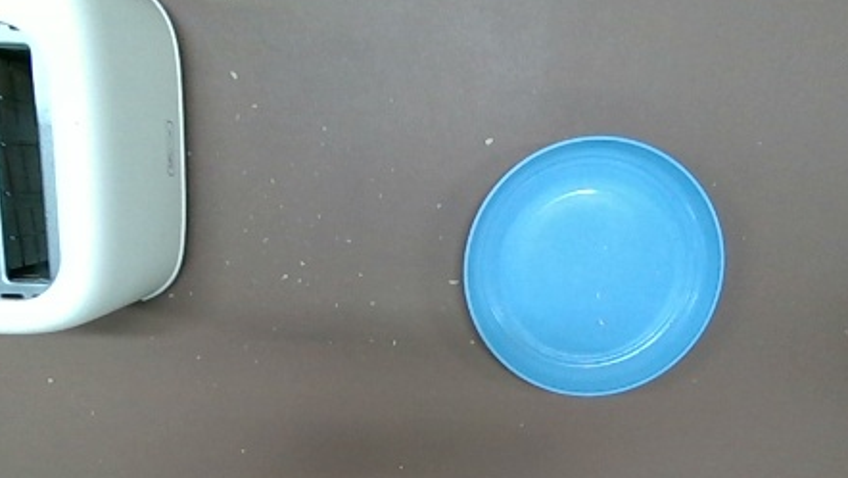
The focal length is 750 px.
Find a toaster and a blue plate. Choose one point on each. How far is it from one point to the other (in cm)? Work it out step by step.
Toaster: pixel (60, 52), depth ≈ 39.6 cm
Blue plate: pixel (591, 273), depth ≈ 57.9 cm
Gap in the image plane ≈ 34.0 cm
Depth gap = 57.9 - 39.6 = 18.3 cm
Distance = √(gap in the image plane² + depth gap²) = √(34.0² + 18.3²) = 38.6 cm
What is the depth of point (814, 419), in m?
0.617
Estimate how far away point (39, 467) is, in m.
0.623
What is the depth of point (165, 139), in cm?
51.2
